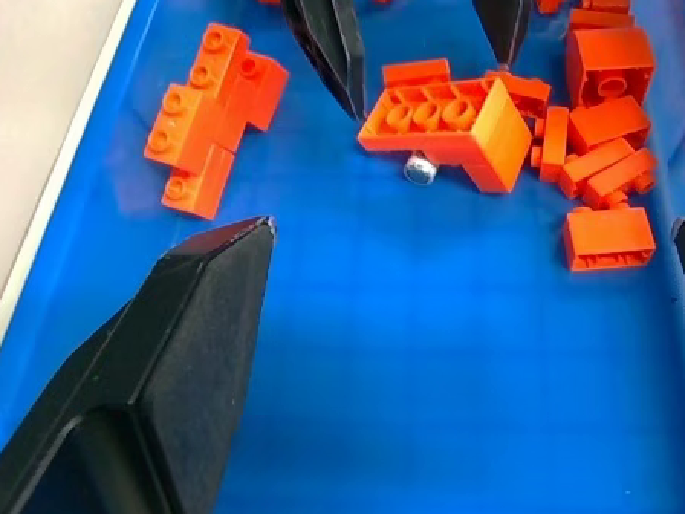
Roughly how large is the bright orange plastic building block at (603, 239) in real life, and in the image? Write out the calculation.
Actual span ≈ 3.1 cm
Edges: (564, 239), (653, 239)
Span in the image = 653 − 564 = 89 px
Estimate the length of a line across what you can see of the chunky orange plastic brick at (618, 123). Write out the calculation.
Actual span ≈ 3.1 cm
Edges: (569, 129), (648, 120)
Span in the image = √((648 − 569)² + (129 − 120)²) = 80 px
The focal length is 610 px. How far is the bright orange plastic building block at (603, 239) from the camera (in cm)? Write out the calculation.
Depth = focal length × actual span / span in the image = 610 × 3.1 / 89 = 21.2 cm
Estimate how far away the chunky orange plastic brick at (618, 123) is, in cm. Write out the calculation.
Depth = focal length × actual span / span in the image = 610 × 3.1 / 80 = 23.6 cm
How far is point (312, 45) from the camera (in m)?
0.22
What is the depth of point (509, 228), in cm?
24.5
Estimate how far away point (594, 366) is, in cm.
21.4
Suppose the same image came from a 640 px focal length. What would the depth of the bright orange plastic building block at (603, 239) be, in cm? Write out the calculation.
Depth = focal length × actual span / span in the image = 640 × 3.1 / 89 = 22.3 cm
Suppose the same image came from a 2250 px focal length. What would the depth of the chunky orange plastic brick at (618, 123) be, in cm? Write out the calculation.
Depth = focal length × actual span / span in the image = 2250 × 3.1 / 80 = 87.2 cm
